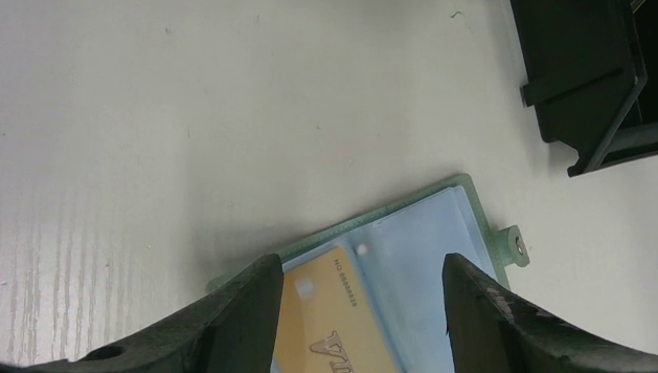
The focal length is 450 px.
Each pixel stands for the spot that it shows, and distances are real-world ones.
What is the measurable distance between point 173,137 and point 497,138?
0.186 m

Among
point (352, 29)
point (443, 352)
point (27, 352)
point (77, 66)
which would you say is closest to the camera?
point (27, 352)

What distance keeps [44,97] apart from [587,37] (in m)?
0.269

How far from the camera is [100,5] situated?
0.217 m

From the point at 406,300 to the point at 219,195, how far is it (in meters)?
0.108

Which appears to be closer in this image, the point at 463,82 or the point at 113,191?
the point at 113,191

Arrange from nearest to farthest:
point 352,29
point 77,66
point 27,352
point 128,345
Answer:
point 128,345 < point 27,352 < point 77,66 < point 352,29

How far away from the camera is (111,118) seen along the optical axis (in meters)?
0.211

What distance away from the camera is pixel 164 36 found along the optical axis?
8.80 inches

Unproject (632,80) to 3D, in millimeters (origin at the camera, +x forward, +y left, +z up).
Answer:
(216, -152, 54)

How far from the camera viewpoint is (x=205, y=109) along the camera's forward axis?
22.4 cm

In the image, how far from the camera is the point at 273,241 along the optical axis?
0.224 meters

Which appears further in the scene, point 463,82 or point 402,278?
point 463,82

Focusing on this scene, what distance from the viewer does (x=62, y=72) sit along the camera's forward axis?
8.18 inches

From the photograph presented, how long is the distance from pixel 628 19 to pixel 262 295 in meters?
0.226

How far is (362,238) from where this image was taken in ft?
0.756

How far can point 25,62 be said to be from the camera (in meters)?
0.204

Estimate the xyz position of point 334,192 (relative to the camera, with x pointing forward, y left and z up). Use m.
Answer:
(0.237, -0.003, -0.003)

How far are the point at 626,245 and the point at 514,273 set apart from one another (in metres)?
0.101

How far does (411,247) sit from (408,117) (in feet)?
0.245

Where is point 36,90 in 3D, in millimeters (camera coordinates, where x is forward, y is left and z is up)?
(204, 124, 40)

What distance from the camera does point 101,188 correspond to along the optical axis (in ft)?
0.673

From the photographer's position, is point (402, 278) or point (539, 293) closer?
point (402, 278)
